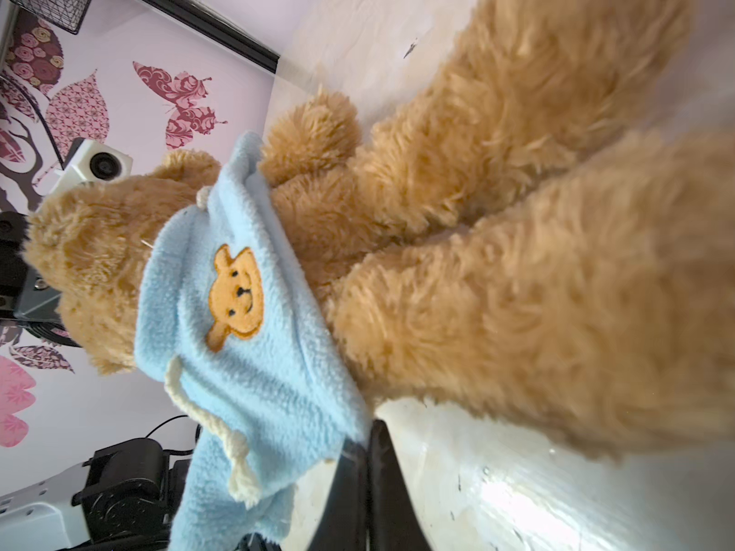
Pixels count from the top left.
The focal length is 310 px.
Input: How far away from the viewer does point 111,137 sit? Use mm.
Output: 608 mm
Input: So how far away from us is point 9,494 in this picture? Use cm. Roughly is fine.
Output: 34 cm
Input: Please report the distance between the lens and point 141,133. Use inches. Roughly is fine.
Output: 25 in
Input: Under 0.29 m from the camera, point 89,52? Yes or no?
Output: no
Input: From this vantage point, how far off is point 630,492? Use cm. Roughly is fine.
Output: 10 cm
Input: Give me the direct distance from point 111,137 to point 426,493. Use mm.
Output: 791 mm
